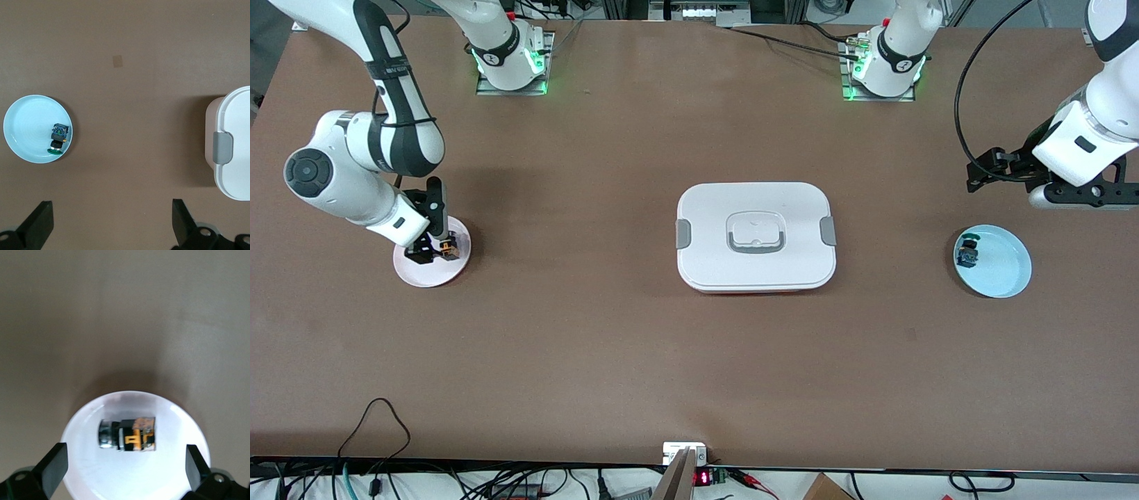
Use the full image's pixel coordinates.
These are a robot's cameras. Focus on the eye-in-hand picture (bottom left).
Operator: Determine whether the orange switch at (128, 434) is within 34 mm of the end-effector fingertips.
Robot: no
